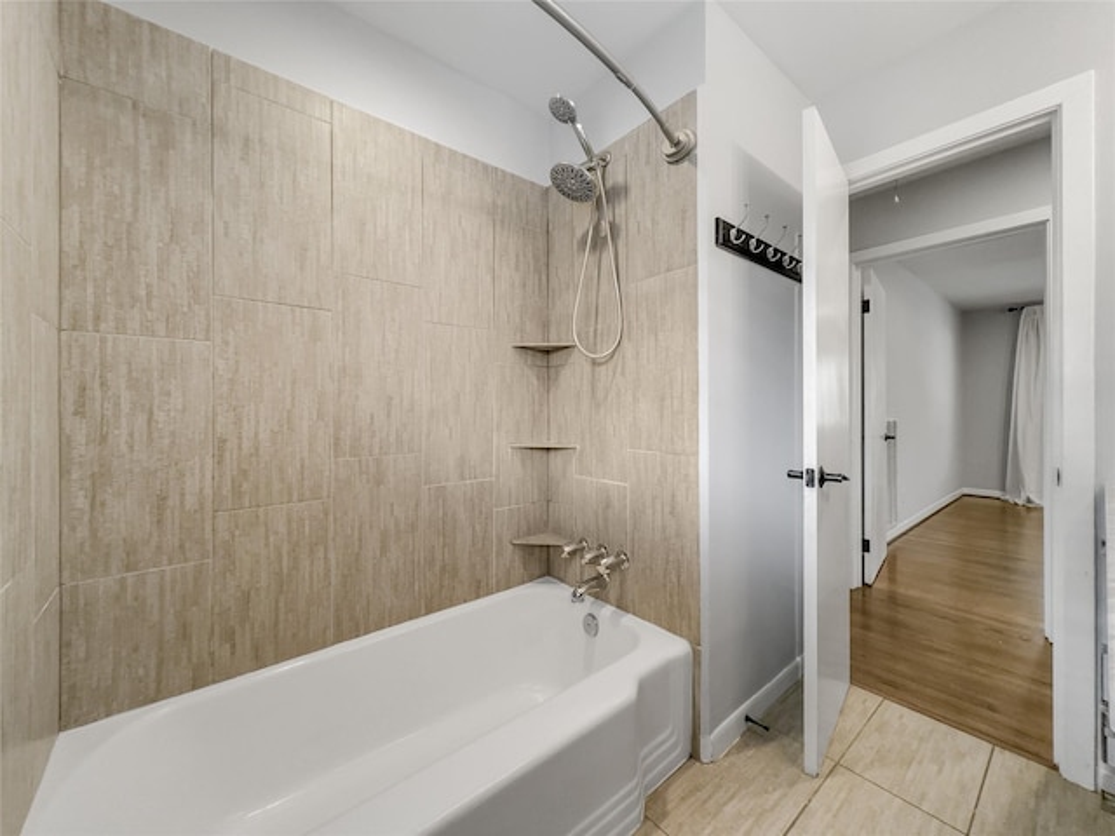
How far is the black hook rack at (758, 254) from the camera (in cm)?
162.6
